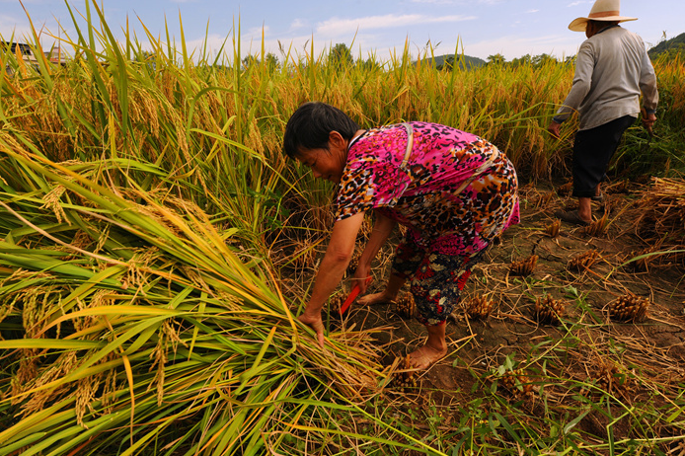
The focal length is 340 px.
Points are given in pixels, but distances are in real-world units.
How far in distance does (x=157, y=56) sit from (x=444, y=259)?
1.64 m

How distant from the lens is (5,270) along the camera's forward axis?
91 centimetres

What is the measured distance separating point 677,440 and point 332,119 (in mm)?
1772

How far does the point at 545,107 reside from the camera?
3.27 meters

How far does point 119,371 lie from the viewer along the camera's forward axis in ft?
3.26

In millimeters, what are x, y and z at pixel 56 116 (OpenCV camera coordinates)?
(-1044, -404, 1261)

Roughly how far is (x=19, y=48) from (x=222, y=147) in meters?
1.07

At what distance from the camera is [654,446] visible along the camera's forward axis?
118 cm

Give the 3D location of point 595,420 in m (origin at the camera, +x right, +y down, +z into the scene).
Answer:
(1.00, 0.76, 1.33)

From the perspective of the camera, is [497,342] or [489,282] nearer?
[497,342]

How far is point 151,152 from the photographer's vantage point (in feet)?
4.97

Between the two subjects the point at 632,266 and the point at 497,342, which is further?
the point at 632,266

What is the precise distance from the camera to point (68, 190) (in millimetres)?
1096

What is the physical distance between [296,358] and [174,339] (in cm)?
54

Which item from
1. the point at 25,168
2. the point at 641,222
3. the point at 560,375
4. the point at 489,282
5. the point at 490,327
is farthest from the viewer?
the point at 641,222

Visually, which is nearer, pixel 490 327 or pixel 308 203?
pixel 490 327

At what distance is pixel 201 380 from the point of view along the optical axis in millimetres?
1088

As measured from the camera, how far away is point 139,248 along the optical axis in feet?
3.50

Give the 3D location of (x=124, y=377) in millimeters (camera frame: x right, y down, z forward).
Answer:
(-650, 447, 1006)

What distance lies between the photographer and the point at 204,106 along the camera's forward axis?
1.57 meters

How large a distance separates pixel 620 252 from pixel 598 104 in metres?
1.24

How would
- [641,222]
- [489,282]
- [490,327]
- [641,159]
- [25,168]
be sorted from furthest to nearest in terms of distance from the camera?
[641,159] → [641,222] → [489,282] → [490,327] → [25,168]

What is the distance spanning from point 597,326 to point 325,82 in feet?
7.36
